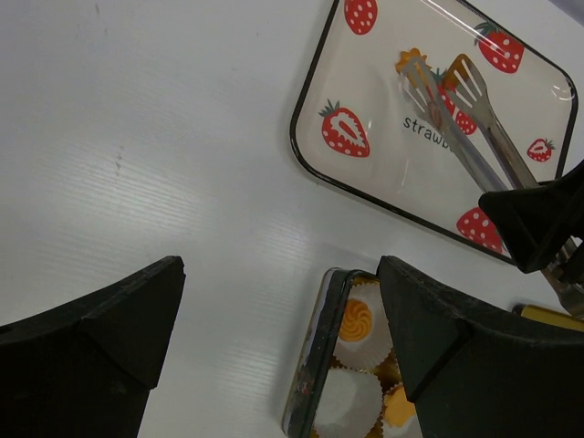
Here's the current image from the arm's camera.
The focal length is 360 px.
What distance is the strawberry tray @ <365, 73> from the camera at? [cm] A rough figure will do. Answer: 38 cm
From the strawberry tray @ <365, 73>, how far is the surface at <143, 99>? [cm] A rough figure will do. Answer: 22 cm
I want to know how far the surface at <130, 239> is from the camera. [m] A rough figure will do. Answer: 0.30 m
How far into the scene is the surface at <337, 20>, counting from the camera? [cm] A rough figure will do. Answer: 37 cm
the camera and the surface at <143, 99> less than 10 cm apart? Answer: nope
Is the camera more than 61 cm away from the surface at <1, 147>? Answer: nope
